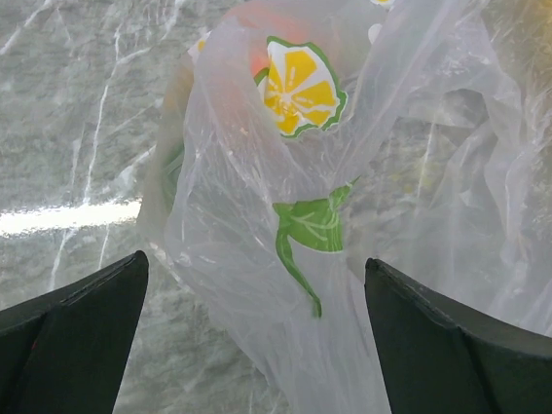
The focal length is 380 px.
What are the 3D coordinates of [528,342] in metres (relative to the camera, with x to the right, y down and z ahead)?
(0.048, 0.026, 0.072)

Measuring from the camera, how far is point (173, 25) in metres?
0.324

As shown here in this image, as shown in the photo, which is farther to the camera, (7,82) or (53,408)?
(7,82)

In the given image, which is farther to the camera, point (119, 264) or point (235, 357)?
point (235, 357)

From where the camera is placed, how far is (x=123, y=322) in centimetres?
12.4

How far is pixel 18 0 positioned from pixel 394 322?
1.168ft

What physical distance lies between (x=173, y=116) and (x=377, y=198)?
0.193m

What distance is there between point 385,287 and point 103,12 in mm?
316

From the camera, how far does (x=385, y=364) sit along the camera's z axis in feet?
0.400

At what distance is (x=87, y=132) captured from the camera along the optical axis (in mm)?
295

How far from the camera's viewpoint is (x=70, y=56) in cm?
30.0

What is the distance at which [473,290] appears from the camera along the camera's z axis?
1.199 ft

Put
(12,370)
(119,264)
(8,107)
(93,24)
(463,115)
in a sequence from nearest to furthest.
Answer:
1. (12,370)
2. (119,264)
3. (8,107)
4. (93,24)
5. (463,115)

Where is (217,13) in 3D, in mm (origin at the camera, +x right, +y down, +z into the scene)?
(-51, -169, 335)

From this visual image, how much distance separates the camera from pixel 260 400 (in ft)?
0.991

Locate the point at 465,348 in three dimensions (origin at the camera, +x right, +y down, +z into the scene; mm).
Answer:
(37, 27, 72)

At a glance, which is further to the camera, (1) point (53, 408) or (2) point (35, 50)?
(2) point (35, 50)

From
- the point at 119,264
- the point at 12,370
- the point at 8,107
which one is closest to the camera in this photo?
the point at 12,370

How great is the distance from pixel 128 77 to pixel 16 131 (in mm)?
94

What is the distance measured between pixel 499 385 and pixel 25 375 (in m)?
0.089

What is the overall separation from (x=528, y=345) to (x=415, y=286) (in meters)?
0.043

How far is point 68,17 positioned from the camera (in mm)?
303

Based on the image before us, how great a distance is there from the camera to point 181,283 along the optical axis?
298 millimetres
